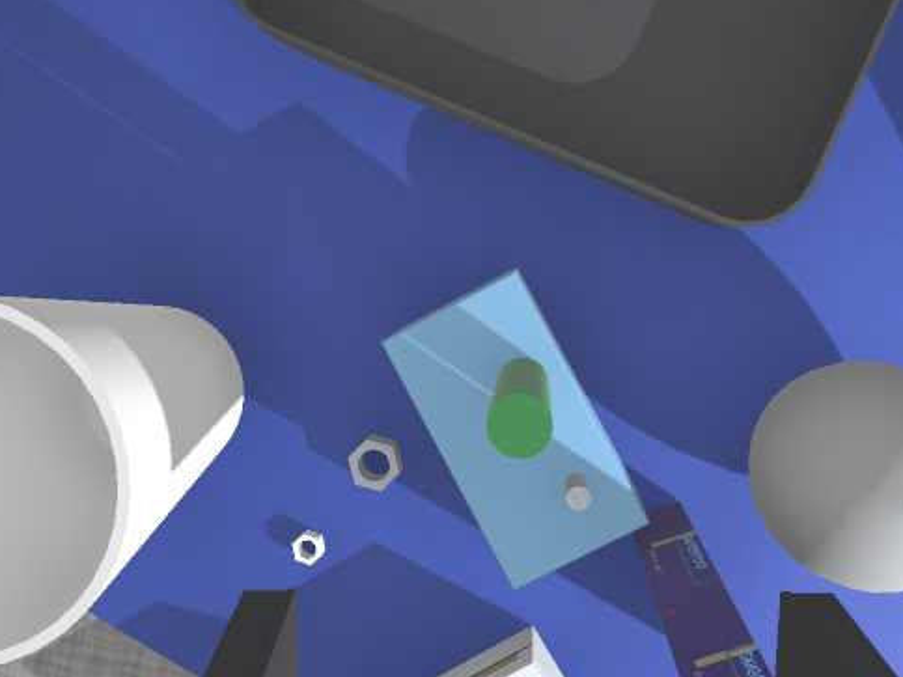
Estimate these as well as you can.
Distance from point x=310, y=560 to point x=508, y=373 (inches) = 4.6 in
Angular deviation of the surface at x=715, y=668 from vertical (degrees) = 0 deg
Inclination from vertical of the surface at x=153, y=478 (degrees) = 6 deg
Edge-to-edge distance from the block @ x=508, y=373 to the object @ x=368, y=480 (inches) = 0.8 in
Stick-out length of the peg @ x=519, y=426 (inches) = 2.3 in
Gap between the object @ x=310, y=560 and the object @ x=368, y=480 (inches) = 1.0 in
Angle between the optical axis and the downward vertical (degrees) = 9 deg
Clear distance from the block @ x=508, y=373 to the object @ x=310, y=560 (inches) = 2.3 in
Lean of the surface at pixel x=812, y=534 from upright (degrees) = 41 deg
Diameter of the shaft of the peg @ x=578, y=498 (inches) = 0.3 in
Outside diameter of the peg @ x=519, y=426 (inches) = 0.6 in
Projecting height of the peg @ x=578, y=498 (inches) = 0.6 in
